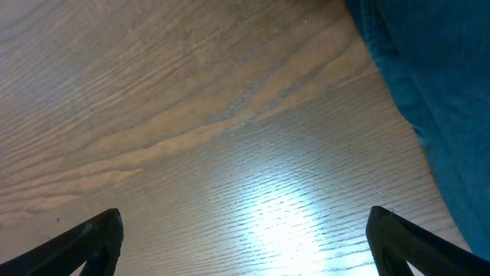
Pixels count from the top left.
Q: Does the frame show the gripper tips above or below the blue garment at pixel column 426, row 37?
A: The gripper tips appear below the blue garment at pixel column 426, row 37 in the frame.
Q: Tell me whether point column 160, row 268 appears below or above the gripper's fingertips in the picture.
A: In the picture, point column 160, row 268 is below the gripper's fingertips.
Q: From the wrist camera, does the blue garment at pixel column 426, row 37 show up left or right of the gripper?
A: Pretty sure it's right.
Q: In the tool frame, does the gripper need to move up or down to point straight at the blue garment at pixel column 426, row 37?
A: Move up.
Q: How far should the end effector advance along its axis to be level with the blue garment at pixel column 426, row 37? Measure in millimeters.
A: It's 113 mm.
